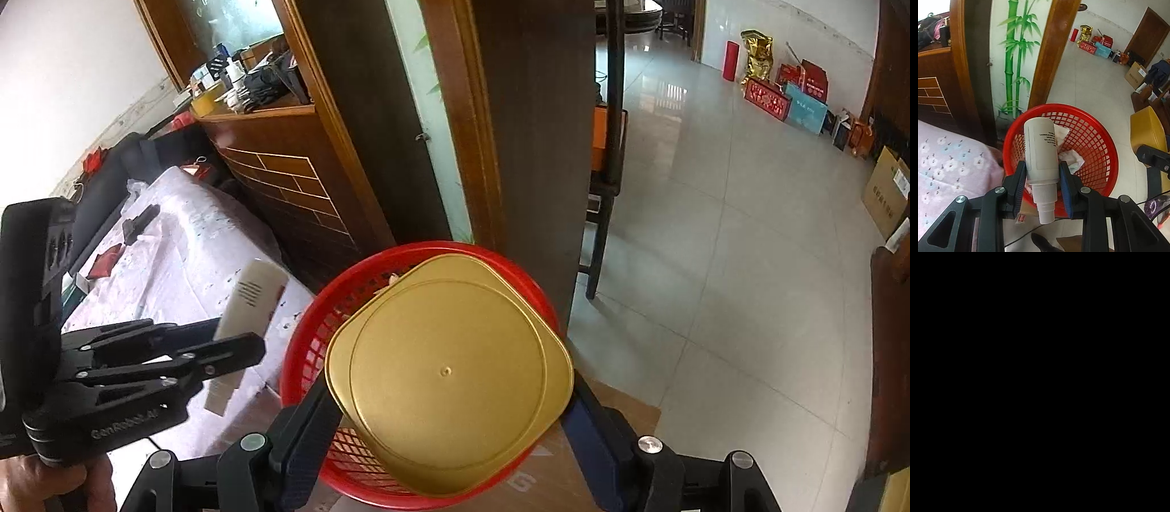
Operator: Which of the spot at (1123, 121) and the spot at (1094, 59) is at the greater distance from the camera? Tell me briefly.
Robot: Farther: the spot at (1094, 59)
Operator: Could you work out the distance between the spot at (1116, 141) and the spot at (1094, 59)? No need to be exact. Tell me briefly.
Robot: Around 2.0 m, point to point.
Operator: Give the 3D distance separating the spot at (1070, 60) and the spot at (983, 189). No need to be exact. Tell me briefly.
Robot: The distance is about 2.4 m.
Operator: From the camera's point of view, is the spot at (983, 189) more than 0.3 m away?
Robot: No
Operator: Taking 0.11 m as the threshold, is the spot at (974, 140) beyond it from the camera?
Robot: Yes
Operator: Could you tell me how far apart the spot at (1125, 180) and the spot at (1123, 121) really are? No need to be exact. Tell me briefly.
Robot: Looks like 0.8 m.
